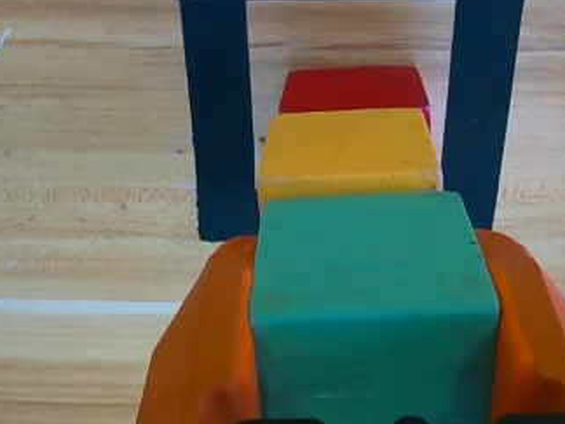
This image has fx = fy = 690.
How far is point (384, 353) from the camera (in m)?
0.12
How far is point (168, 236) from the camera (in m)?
0.24
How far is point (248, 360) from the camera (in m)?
0.11
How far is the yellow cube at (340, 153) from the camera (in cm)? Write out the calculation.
Real size ≈ 3.8 cm
Opposite edges: (262, 160), (433, 145)
Apparent size = √((433 − 262)² + (160 − 145)²) = 172 px
Distance from the camera = focal length × real size ÷ apparent size = 690 × 3.8 ÷ 172 = 15.2 cm
